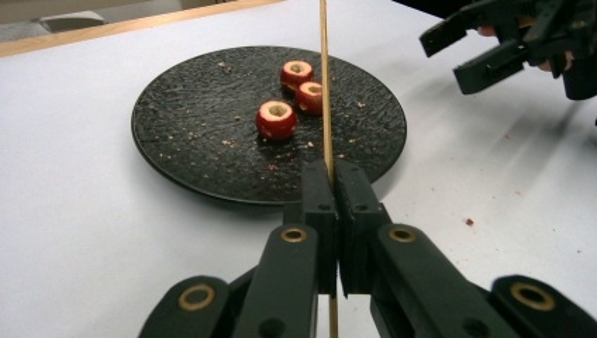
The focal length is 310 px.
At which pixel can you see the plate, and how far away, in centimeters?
(183,141), 21.4 centimeters

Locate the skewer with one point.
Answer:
[324, 85]

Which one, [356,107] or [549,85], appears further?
[549,85]

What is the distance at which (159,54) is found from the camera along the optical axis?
1.099ft

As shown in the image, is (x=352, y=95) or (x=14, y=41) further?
(x=14, y=41)

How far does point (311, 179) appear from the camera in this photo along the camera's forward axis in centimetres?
9.5

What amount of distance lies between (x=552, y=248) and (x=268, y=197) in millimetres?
184

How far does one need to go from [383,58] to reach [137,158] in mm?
299

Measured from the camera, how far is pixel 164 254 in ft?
0.56

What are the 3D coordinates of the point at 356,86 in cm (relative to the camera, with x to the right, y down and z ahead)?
(5.4, -7.7, 28.3)

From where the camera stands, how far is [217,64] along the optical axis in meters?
0.29

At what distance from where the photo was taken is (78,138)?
0.758 feet

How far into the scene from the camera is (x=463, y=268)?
180 millimetres

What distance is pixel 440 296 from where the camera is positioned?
52mm

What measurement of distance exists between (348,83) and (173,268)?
0.702 feet

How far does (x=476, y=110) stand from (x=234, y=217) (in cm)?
26.3

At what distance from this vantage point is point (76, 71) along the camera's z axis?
29.8 centimetres

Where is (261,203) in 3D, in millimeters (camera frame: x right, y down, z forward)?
(-21, 19, 173)

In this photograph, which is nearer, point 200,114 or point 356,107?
point 200,114
